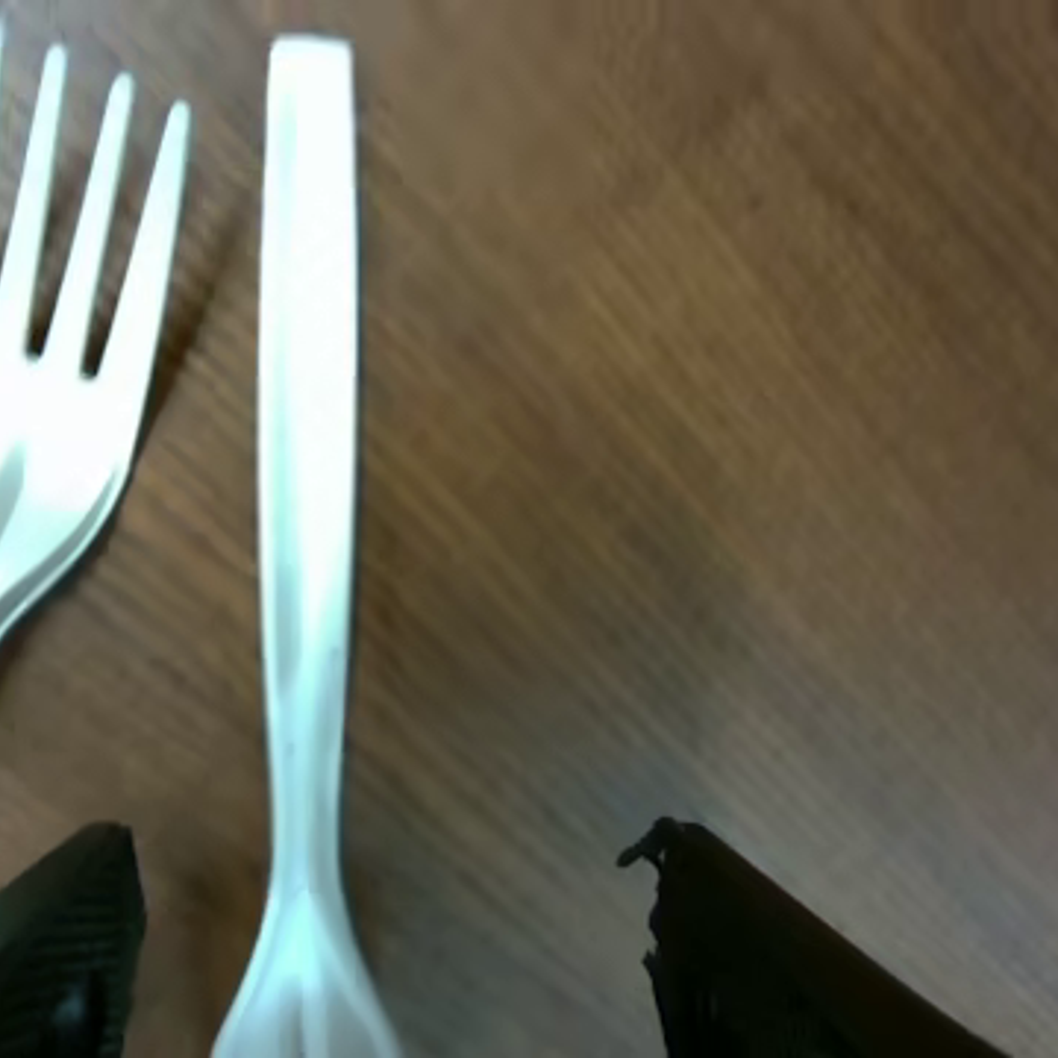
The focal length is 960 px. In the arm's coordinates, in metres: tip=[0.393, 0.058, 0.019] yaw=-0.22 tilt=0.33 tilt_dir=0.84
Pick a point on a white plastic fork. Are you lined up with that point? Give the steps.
White plastic fork: at (7, 442)
Going straight down, the gripper lands at: (356, 745)
Offset right in the picture ≈ -0.041 m
Offset up in the picture ≈ 0.041 m
Picture right, in the arm's axes = (cos(yaw), sin(yaw)) = (cos(-0.22), sin(-0.22)) = (0.976, -0.218)
Picture up, in the arm's axes = (-sin(yaw), cos(yaw)) = (0.218, 0.976)
Move = offset right * picture right + offset up * picture up = -0.041 * (0.976, -0.218) + 0.041 * (0.218, 0.976) = (-0.031, 0.049) m
Goal = tip + move = (0.393, 0.058) + (-0.031, 0.049) = (0.362, 0.107) m
Distance to move = sqrt((-0.031)^2 + 0.049^2) = 0.058 m
Lined up (within 0.02 m)? 0.058 >= 0.02, so no
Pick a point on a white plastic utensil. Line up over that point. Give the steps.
White plastic utensil: at (307, 1012)
Going straight down, the gripper lands at: (356, 745)
Offset right in the picture ≈ -0.007 m
Offset up in the picture ≈ -0.035 m
Picture right, in the arm's axes = (cos(yaw), sin(yaw)) = (cos(-0.22), sin(-0.22)) = (0.976, -0.218)
Picture up, in the arm's axes = (-sin(yaw), cos(yaw)) = (0.218, 0.976)
Move = offset right * picture right + offset up * picture up = -0.007 * (0.976, -0.218) + (-0.035) * (0.218, 0.976) = (-0.014, -0.033) m
Goal = tip + move = (0.393, 0.058) + (-0.014, -0.033) = (0.379, 0.025) m
Distance to move = sqrt((-0.014)^2 + (-0.033)^2) = 0.036 m
Already lined up (within 0.02 m)? 0.036 >= 0.02, so no
